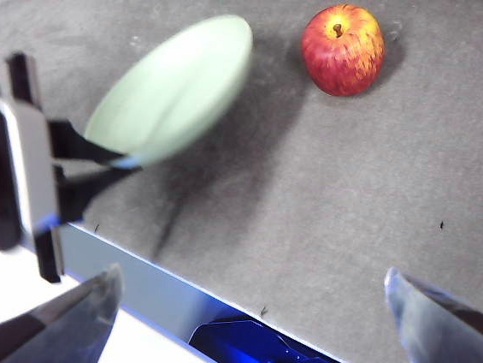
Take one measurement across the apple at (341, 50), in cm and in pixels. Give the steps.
True size ≈ 6.8 cm
Edges: (304, 63), (382, 37)
Apparent size = √((382 - 304)² + (63 - 37)²) = 82 px
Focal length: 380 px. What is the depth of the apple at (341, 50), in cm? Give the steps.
Distance from the camera = focal length × true size / apparent size = 380 × 6.8 / 82 = 31.5 cm
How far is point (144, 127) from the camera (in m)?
0.38
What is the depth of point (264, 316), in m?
0.33
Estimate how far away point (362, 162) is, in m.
0.35
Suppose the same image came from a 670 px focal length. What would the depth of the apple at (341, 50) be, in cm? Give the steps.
Distance from the camera = focal length × true size / apparent size = 670 × 6.8 / 82 = 55.6 cm
